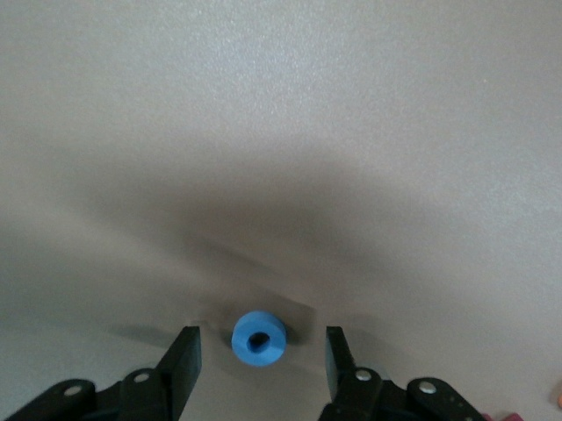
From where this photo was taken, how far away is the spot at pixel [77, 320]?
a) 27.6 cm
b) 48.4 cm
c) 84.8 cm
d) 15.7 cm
d) 15.7 cm
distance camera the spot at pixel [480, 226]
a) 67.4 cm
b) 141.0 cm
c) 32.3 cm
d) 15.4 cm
d) 15.4 cm
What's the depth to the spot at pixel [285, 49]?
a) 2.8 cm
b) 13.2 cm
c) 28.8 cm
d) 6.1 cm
b) 13.2 cm
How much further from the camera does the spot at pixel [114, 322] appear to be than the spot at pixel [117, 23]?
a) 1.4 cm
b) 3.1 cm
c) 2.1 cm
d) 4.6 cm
b) 3.1 cm
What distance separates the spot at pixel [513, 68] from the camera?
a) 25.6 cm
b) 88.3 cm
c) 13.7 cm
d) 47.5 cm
c) 13.7 cm
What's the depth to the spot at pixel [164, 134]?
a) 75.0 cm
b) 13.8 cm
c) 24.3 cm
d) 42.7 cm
b) 13.8 cm
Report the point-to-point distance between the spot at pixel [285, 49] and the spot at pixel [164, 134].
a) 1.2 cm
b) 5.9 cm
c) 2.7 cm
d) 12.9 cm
b) 5.9 cm
